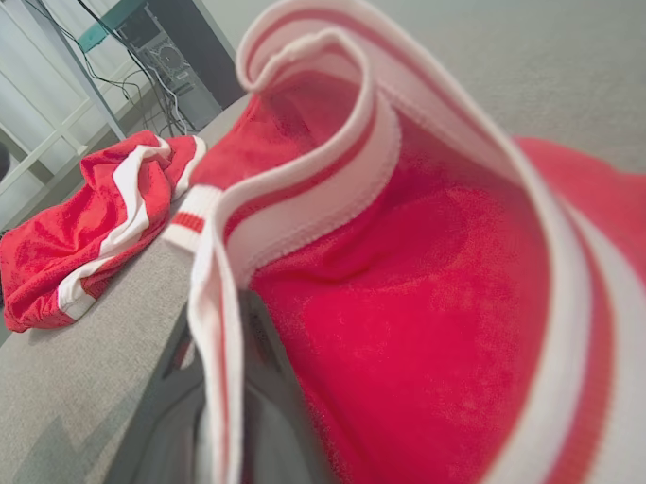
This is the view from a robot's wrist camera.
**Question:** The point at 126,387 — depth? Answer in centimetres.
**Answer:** roughly 21.7 cm

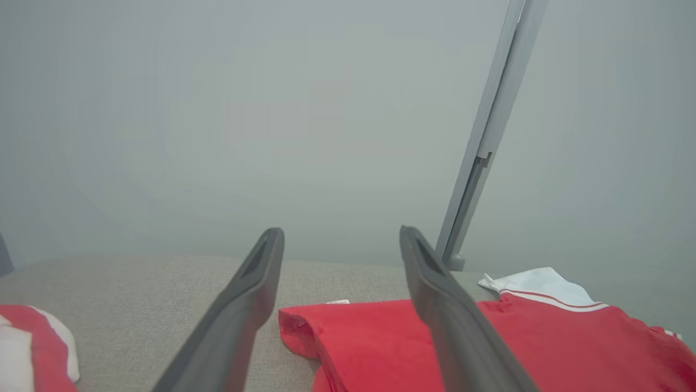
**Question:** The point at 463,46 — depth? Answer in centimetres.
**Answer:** roughly 56.8 cm

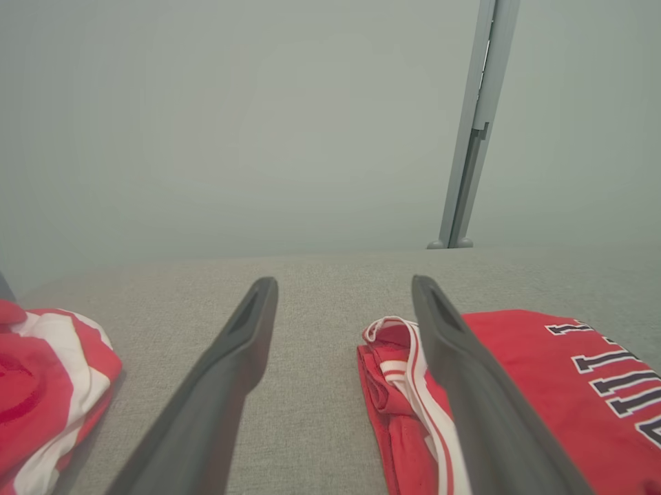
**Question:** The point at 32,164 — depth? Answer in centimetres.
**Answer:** roughly 62.1 cm

